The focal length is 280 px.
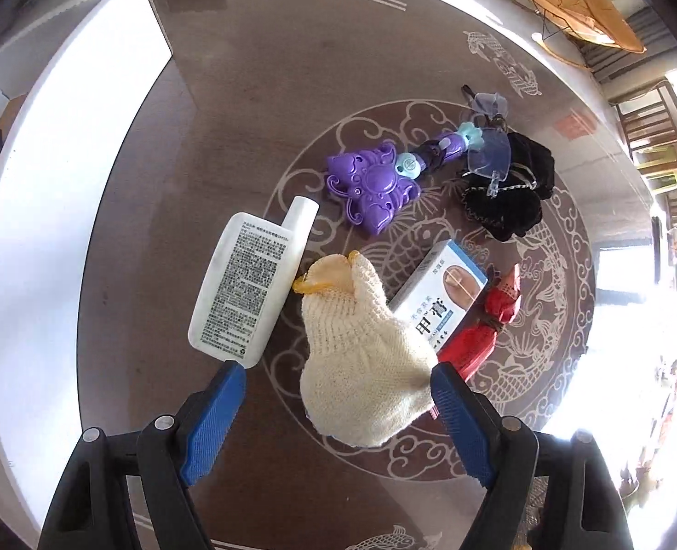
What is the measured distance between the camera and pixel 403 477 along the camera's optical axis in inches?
7.41

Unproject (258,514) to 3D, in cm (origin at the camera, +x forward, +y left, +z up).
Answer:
(16.6, 6.7, -19.9)

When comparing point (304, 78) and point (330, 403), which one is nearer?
point (330, 403)

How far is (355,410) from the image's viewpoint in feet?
0.373

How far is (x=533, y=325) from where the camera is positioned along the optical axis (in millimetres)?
212

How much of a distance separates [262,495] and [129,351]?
151 millimetres

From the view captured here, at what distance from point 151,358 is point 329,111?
215 mm

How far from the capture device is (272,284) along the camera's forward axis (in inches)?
6.14

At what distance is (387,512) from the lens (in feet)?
0.610

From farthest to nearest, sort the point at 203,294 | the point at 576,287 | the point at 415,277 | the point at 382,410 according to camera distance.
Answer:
the point at 576,287 → the point at 415,277 → the point at 203,294 → the point at 382,410

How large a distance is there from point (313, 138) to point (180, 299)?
5.51 inches

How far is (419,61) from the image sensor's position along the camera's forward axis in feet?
0.645

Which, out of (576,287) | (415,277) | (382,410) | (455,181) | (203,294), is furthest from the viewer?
(576,287)

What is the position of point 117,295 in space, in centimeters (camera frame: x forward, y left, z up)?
(15.3, 15.5, -1.2)

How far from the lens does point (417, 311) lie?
0.540 ft

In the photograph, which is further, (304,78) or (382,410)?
(304,78)

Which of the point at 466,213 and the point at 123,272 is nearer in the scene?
the point at 123,272

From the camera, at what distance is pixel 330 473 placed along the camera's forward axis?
0.178m

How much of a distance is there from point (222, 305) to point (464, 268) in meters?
0.150

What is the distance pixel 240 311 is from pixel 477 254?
0.567 ft

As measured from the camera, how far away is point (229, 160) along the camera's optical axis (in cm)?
16.9

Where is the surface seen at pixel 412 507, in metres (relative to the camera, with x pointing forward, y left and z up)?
(0.190, -0.071, -0.214)

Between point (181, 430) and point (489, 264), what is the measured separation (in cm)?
22.2
